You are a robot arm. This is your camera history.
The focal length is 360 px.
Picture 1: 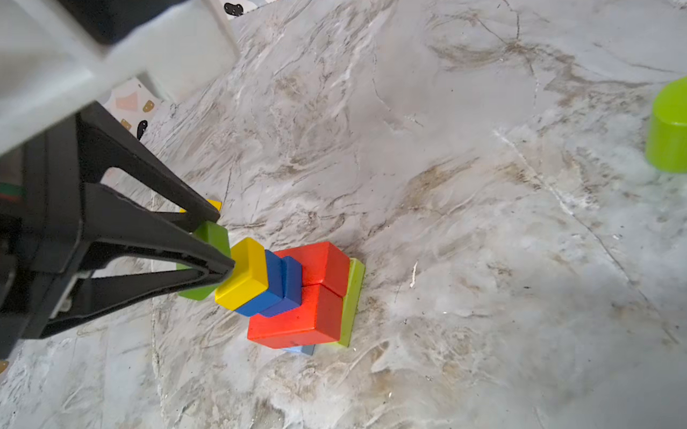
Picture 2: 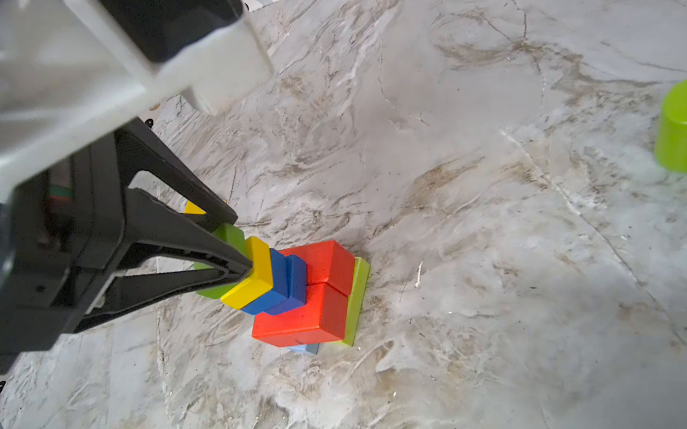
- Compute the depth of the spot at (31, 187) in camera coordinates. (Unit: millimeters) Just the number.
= 113
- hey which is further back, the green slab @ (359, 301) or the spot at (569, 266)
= green slab @ (359, 301)
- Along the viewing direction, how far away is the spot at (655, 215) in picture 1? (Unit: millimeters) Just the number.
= 188
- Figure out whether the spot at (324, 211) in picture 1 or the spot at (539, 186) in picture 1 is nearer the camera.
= spot at (539, 186) in picture 1
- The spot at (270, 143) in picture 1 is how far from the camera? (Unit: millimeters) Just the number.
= 440
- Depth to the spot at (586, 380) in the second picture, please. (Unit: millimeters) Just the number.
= 169
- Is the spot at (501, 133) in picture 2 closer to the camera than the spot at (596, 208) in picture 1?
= No
